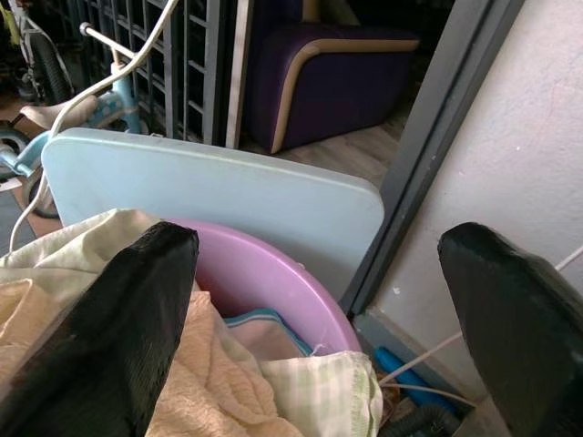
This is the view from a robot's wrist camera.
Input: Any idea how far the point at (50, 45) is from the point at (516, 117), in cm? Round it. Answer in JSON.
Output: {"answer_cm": 134}
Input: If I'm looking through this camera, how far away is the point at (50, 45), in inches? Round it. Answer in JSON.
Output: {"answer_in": 47}
